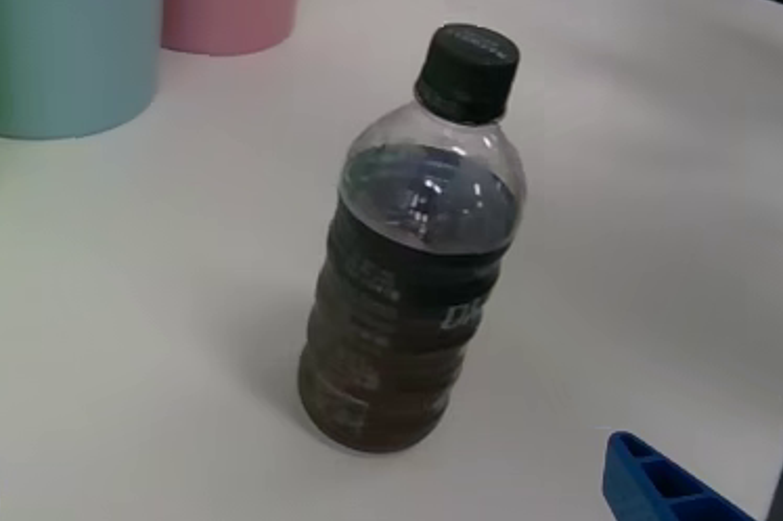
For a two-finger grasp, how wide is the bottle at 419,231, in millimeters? 61 mm.
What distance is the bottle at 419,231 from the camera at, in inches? 11 in.
